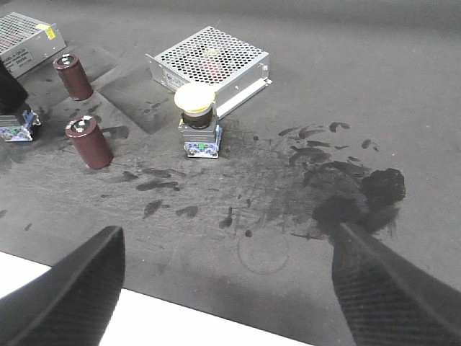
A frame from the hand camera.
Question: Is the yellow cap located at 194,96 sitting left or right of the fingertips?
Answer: Left!

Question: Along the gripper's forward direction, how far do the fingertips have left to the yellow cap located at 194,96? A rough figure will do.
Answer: Roughly 23 cm ahead of the tips.

